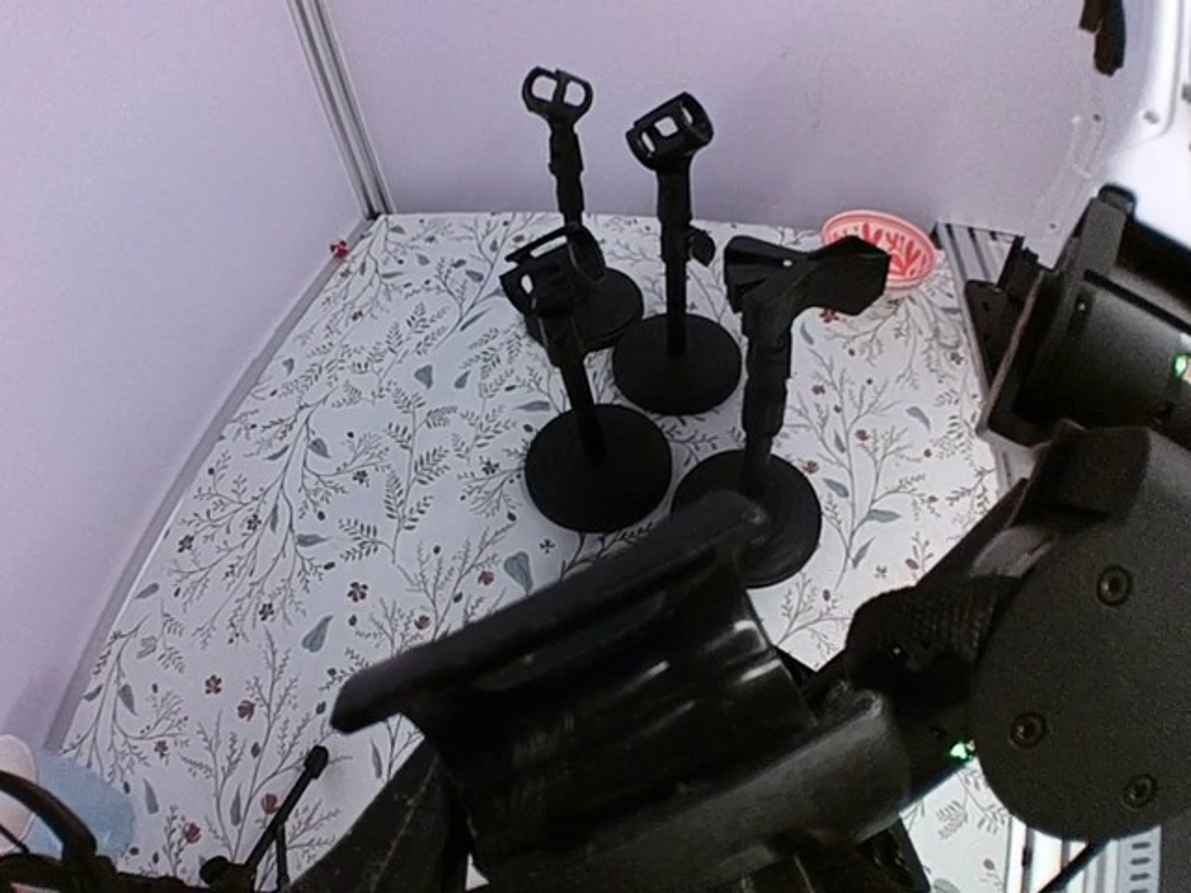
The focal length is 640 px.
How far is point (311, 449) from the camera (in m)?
0.537
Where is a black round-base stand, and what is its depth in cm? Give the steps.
Location: (592, 497)
Opposite edges: (525, 468), (670, 468)
Size in pixels = 670 − 525 = 145 px
Actual size ≈ 11.0 cm
Depth = focal length × actual size ÷ size in pixels = 640 × 11.0 ÷ 145 = 48.6 cm
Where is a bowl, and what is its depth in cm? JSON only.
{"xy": [907, 246], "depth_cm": 56.2}
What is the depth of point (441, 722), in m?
0.067
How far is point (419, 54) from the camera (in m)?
0.638
